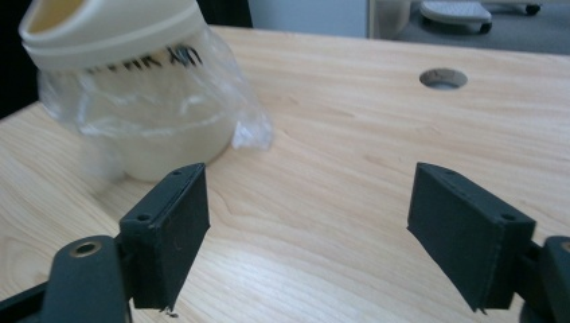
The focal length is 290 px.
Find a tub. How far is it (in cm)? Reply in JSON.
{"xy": [135, 86], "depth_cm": 21.2}
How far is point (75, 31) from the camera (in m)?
0.187
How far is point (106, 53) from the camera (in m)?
0.195
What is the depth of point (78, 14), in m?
0.186
